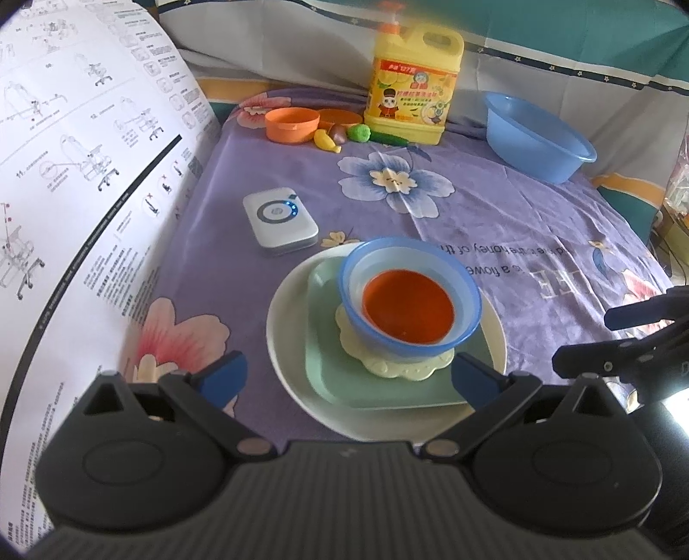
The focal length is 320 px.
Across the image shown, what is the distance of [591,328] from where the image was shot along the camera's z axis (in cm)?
27.7

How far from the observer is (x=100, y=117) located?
0.267 metres

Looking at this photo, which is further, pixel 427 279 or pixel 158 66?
pixel 158 66

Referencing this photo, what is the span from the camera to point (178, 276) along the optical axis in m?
0.274

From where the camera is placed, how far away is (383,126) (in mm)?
511

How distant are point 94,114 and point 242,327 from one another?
0.323m

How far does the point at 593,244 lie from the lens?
399 millimetres

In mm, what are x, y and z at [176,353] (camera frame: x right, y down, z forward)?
(-136, 62, 224)

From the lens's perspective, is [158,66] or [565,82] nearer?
[158,66]

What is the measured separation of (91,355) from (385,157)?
18.45 inches

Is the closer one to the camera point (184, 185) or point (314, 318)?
point (314, 318)

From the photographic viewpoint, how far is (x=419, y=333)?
208mm

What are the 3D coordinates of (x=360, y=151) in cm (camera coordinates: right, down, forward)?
(2.1, -19.7, 48.1)

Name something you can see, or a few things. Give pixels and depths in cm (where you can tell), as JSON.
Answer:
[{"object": "orange bowl", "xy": [289, 123]}, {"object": "soap jug", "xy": [411, 85], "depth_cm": 45.6}, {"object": "blue basin", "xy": [538, 138], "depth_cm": 44.2}]

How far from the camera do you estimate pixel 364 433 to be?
177 mm

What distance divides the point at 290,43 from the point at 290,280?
510 millimetres

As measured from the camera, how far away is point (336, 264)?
28.2 cm

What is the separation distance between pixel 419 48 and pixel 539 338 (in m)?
0.459
